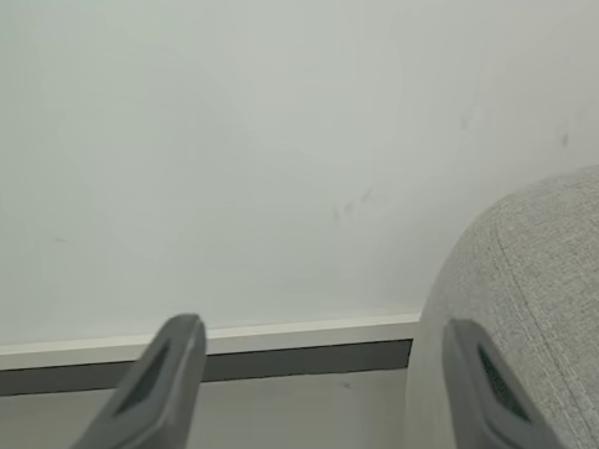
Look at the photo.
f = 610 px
Which is the far one, the point at (267, 225) or the point at (99, 387)?
Answer: The point at (99, 387)
Am I right that the pale wall at pixel (97, 48) is closer to the camera than the point at (574, 297), or not? Answer yes or no.
Answer: No
i need the depth for the point at (526, 83)
Answer: 51.9 centimeters
Please report the distance between the lens and the point at (579, 273).
Answer: 23.4 centimeters
Please report the distance between the lens and the point at (359, 84).
Answer: 52.5 centimeters
What distance separates the point at (140, 27) from the camera?
Answer: 50.9 centimeters
